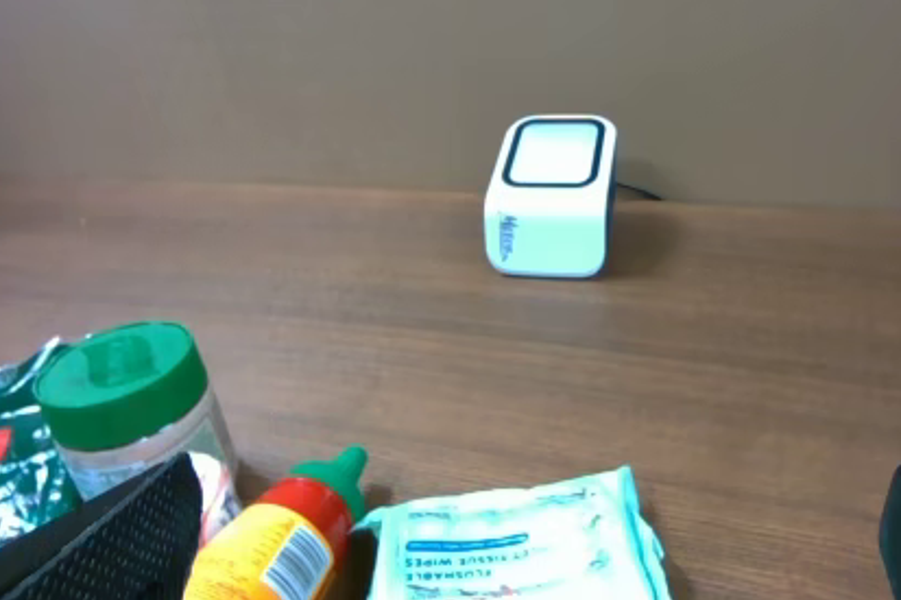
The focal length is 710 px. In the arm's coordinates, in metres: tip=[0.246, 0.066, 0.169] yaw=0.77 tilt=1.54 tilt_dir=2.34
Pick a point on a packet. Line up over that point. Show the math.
Packet: pixel (531, 559)
Spot straight below the gripper: below the image
Offset right in the image ≈ -0.015 m
Offset up in the image ≈ 0.121 m
Image right, in the arm's axes = (cos(yaw), sin(yaw)) = (cos(0.77), sin(0.77)) = (0.718, 0.696)
Image up, in the arm's axes = (-sin(yaw), cos(yaw)) = (-0.696, 0.718)
Move = offset right * image right + offset up * image up = -0.015 * (0.718, 0.696) + 0.121 * (-0.696, 0.718) = (-0.095, 0.076) m
Target = tip + move = (0.246, 0.066) + (-0.095, 0.076) = (0.151, 0.142) m
Length of the move = sqrt((-0.095)^2 + 0.076^2) = 0.122 m
Lined up before the move (within 0.02 m)? 0.122 >= 0.02, so no
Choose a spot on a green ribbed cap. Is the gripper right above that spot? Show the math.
Green ribbed cap: pixel (123, 385)
Spot straight below the gripper: below the image
Offset right in the image ≈ -0.186 m
Offset up in the image ≈ 0.169 m
Image right, in the arm's axes = (cos(yaw), sin(yaw)) = (cos(0.77), sin(0.77)) = (0.718, 0.696)
Image up, in the arm's axes = (-sin(yaw), cos(yaw)) = (-0.696, 0.718)
Move = offset right * image right + offset up * image up = -0.186 * (0.718, 0.696) + 0.169 * (-0.696, 0.718) = (-0.251, -0.008) m
Target = tip + move = (0.246, 0.066) + (-0.251, -0.008) = (-0.005, 0.058) m
Length of the move = sqrt((-0.251)^2 + (-0.008)^2) = 0.251 m
Lined up (within 0.02 m)? 0.251 >= 0.02, so no
